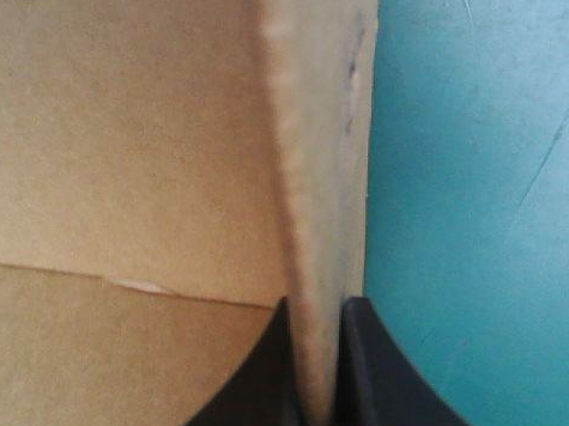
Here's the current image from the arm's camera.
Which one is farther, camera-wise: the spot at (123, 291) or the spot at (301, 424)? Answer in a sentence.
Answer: The spot at (123, 291) lies farther out.
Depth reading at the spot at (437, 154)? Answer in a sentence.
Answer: The depth is 201 mm.
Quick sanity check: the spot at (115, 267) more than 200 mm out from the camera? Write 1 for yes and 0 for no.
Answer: 1
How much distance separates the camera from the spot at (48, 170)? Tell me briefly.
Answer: 217 mm from the camera.
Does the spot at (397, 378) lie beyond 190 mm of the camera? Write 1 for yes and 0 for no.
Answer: 0
